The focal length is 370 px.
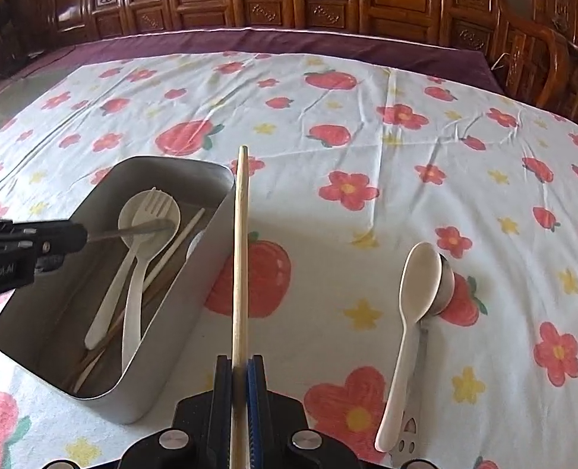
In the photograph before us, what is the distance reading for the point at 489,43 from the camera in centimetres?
93.9

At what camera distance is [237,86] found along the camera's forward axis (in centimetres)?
51.5

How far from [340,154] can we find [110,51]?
1.161m

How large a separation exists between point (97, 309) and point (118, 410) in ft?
0.346

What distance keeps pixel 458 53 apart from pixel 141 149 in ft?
3.246

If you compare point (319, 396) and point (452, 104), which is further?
point (452, 104)

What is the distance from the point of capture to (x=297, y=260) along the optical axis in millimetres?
290

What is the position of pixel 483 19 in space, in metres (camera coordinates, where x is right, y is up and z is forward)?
(0.640, 0.699, 0.902)

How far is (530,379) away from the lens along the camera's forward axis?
0.702 ft

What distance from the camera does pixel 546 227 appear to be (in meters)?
0.319

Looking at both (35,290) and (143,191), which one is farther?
(143,191)

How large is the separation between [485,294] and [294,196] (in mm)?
192

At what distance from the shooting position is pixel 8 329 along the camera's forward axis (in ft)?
0.647

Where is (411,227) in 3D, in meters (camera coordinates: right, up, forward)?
(0.110, 0.008, 0.314)

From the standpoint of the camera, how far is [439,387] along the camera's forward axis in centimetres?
21.6

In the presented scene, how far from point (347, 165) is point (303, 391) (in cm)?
23.6

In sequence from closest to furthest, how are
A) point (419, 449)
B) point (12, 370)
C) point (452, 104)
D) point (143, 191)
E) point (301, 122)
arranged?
point (419, 449) < point (12, 370) < point (143, 191) < point (301, 122) < point (452, 104)

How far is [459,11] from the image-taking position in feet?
3.017

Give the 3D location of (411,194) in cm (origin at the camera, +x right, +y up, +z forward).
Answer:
(12.1, 4.1, 34.4)

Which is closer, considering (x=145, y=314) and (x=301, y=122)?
(x=145, y=314)

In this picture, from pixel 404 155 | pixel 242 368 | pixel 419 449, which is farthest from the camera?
pixel 404 155

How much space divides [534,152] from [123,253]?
1.698 feet

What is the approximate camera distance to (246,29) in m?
1.101
